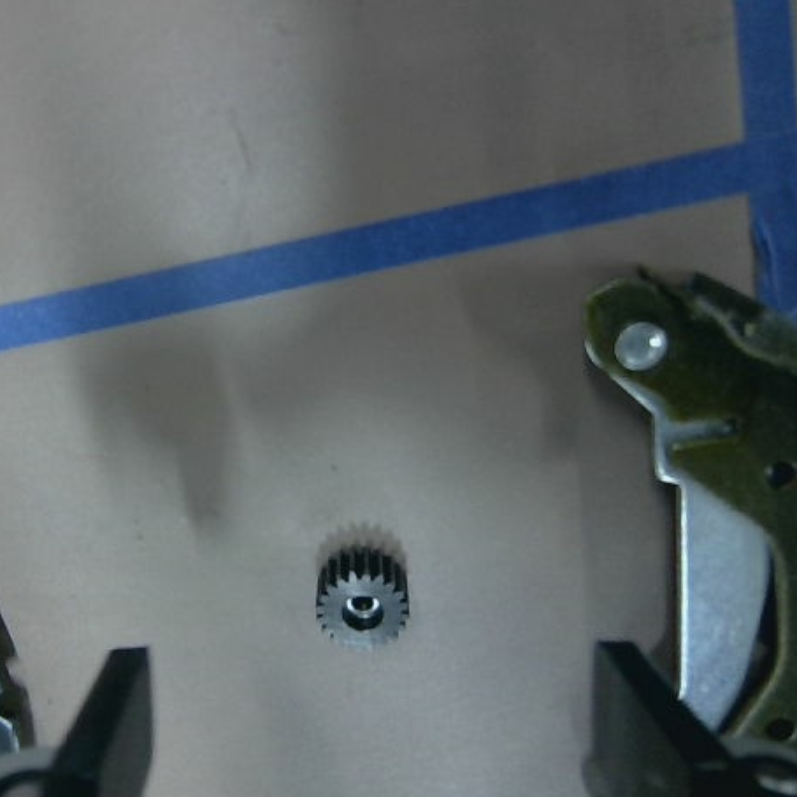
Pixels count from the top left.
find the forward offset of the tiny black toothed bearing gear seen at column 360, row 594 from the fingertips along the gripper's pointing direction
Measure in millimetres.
26 millimetres
